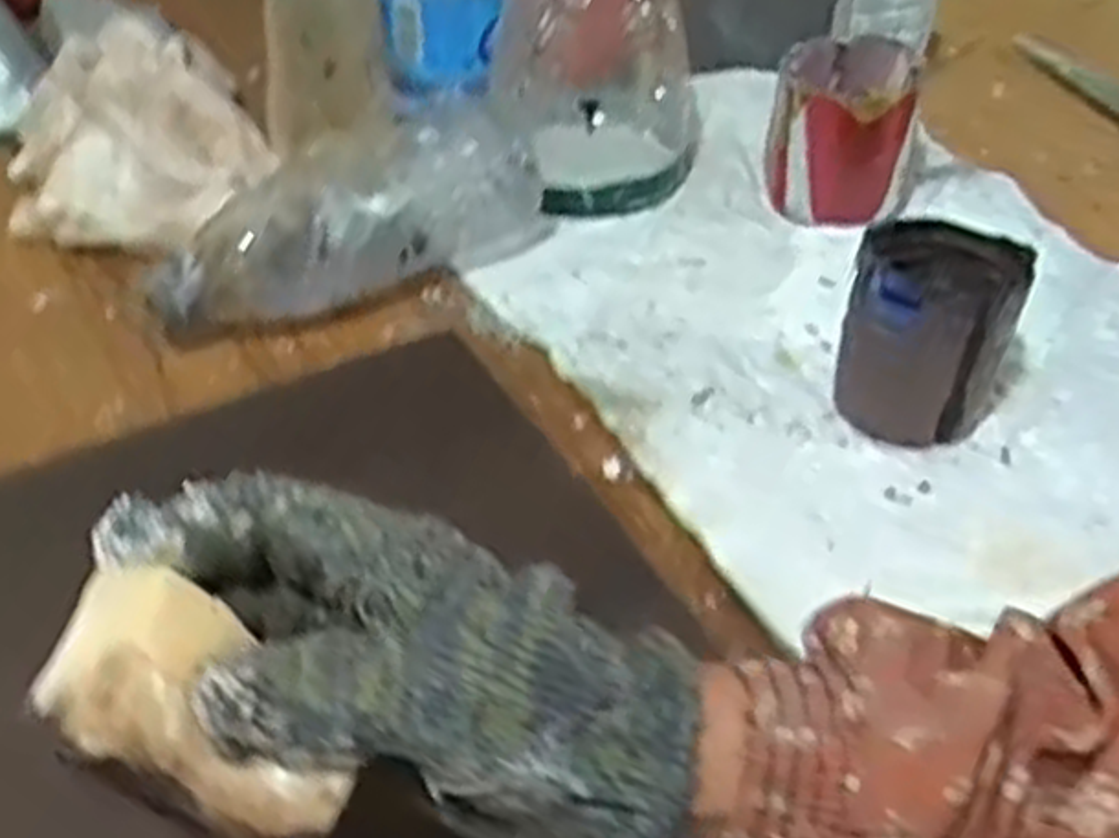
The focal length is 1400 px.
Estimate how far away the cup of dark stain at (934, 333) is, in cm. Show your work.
Endpoints: (955, 224), (895, 445)
Physical size ≈ 9.5 cm
Apparent size = √((955 - 895)² + (445 - 224)²) = 229 px
Distance = focal length · physical size / apparent size = 1400 · 9.5 / 229 = 58.1 cm
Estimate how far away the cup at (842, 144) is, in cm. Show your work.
Endpoints: (841, 40), (841, 228)
Physical size ≈ 9.1 cm
Apparent size = 228 - 40 = 188 px
Distance = focal length · physical size / apparent size = 1400 · 9.1 / 188 = 67.8 cm
